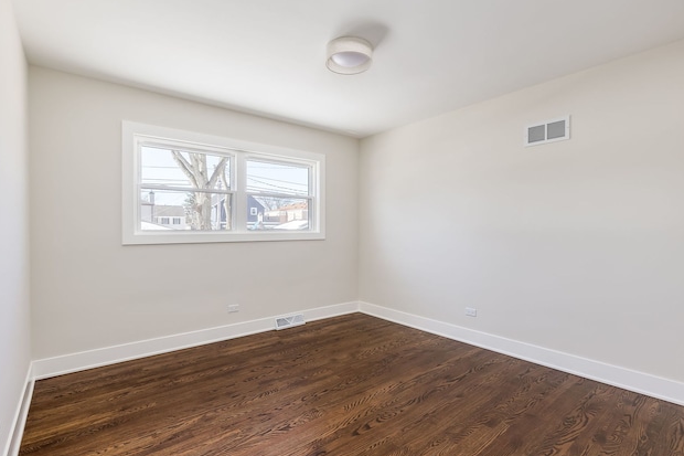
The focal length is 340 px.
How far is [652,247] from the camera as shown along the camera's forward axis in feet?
8.50

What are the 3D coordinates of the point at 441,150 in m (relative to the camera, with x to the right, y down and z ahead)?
(1.19, -0.92, 4.05)

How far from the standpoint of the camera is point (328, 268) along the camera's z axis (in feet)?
15.8

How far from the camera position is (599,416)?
7.51 ft

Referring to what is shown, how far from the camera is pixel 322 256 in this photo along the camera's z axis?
187 inches

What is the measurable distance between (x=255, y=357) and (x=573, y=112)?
3.68m

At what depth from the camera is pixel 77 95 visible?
298cm

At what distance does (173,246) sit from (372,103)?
8.47ft

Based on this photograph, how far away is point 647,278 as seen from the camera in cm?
261

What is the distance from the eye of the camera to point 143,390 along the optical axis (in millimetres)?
2620

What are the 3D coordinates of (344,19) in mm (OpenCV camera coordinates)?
(18, -1353, 2206)

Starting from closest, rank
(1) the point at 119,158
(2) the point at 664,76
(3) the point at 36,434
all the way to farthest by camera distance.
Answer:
(3) the point at 36,434
(2) the point at 664,76
(1) the point at 119,158

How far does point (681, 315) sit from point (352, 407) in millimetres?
2480

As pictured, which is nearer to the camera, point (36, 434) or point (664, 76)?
point (36, 434)

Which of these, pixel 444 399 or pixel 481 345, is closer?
pixel 444 399

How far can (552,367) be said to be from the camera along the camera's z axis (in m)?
3.08

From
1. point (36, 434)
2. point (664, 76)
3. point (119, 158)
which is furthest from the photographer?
point (119, 158)

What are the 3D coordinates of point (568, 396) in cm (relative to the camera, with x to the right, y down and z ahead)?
(171, 127, 255)

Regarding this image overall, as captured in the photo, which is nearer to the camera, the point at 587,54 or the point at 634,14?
the point at 634,14

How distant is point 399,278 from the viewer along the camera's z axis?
4.54 metres

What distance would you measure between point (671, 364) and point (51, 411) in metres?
4.43

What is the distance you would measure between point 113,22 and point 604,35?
11.0 feet

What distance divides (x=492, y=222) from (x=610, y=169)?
1.08m
